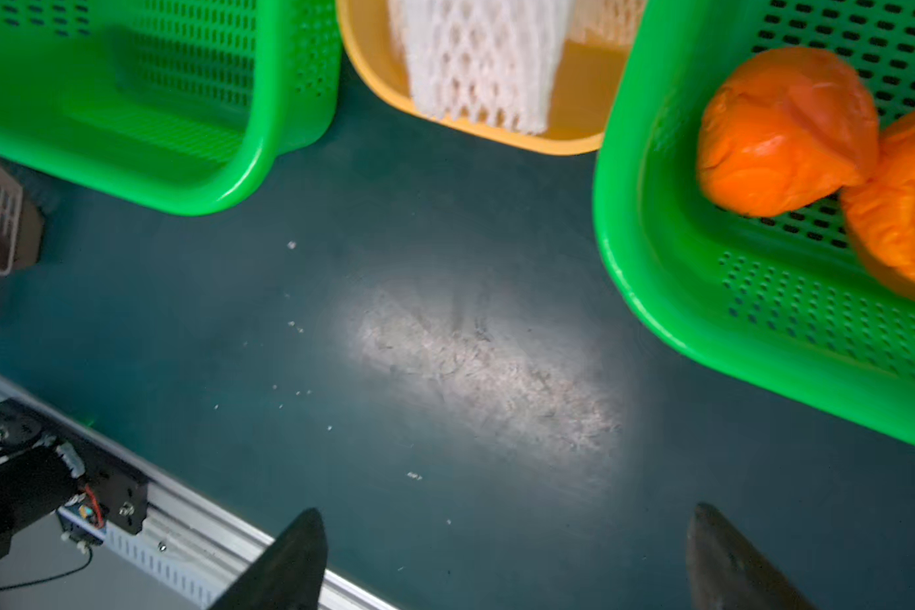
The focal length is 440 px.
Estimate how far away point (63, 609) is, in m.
0.56
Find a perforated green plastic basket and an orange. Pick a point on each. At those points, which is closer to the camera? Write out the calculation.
Perforated green plastic basket: pixel (128, 49), depth ≈ 33.8 cm
Orange: pixel (788, 142), depth ≈ 16.9 cm
Compare the depths: 16.9 < 33.8
Answer: orange
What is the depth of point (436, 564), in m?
0.36
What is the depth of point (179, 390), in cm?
40.8
